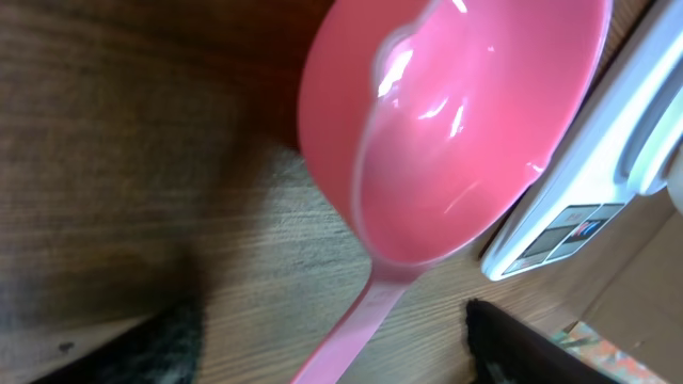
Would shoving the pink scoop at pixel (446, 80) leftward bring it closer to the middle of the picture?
Yes
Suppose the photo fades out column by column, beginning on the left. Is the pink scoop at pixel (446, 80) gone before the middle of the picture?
No
